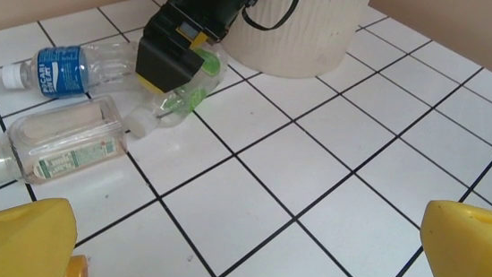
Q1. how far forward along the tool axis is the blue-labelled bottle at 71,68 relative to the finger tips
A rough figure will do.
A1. ~12 in.

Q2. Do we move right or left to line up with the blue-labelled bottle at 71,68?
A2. Left.

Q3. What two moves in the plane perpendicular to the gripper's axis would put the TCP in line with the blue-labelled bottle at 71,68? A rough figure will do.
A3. 8 in to the left / 4 in down.

